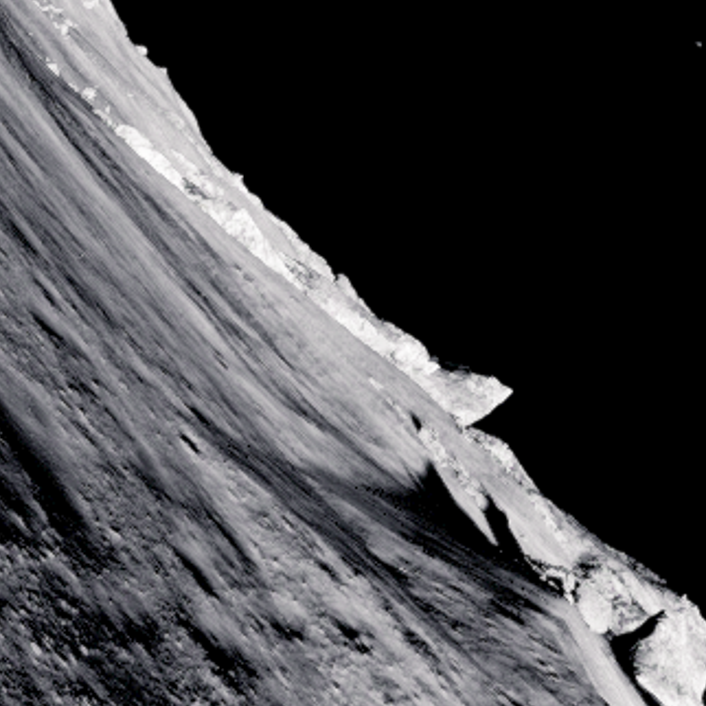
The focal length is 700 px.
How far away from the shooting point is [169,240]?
2536cm

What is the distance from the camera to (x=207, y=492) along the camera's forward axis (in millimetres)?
9940

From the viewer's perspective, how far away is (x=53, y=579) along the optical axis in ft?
15.9

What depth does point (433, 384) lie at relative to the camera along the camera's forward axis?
54.4 m

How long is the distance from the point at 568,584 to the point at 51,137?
21.3 meters

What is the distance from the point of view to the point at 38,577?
184 inches

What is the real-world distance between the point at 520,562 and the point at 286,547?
1774cm

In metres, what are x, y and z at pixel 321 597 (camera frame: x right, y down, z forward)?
(-0.41, 3.37, 10.53)

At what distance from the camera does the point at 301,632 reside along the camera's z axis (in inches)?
371

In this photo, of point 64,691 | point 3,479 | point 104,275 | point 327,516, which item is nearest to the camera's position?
point 64,691

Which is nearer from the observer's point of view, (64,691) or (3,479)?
(64,691)

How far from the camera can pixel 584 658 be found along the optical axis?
20.8 metres

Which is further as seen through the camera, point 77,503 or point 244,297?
point 244,297

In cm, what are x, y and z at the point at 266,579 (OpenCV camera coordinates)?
(-109, 285, 963)

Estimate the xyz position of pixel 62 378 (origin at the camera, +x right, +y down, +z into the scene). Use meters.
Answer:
(-3.04, 0.21, 7.73)

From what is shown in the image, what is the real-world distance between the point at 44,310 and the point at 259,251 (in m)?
32.2

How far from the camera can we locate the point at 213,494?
33.1 feet

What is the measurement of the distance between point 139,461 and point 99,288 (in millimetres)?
4943

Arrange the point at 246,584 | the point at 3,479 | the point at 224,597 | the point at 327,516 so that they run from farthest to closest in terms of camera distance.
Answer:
the point at 327,516 → the point at 246,584 → the point at 224,597 → the point at 3,479

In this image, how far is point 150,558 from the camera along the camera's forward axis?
672 centimetres

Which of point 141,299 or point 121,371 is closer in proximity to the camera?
point 121,371

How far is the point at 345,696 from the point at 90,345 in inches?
213

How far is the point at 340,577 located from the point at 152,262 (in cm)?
1074
